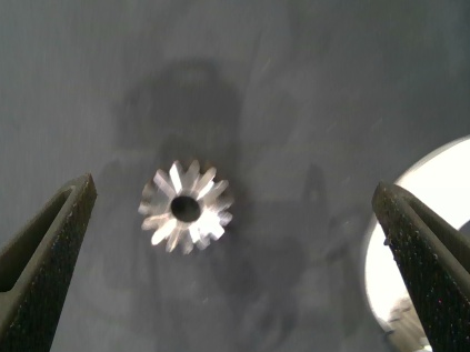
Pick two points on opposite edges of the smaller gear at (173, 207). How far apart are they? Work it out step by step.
Physical size ≈ 4.0 cm
Opposite edges: (140, 207), (228, 207)
Apparent size = 228 − 140 = 88 px
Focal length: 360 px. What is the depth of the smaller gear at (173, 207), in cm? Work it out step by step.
Distance from the camera = focal length × physical size / apparent size = 360 × 4.0 / 88 = 16.4 cm
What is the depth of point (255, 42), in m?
0.18
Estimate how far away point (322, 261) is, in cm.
20.9
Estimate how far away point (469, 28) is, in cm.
18.4
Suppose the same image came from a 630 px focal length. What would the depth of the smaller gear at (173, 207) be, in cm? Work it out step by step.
Distance from the camera = focal length × physical size / apparent size = 630 × 4.0 / 88 = 28.6 cm
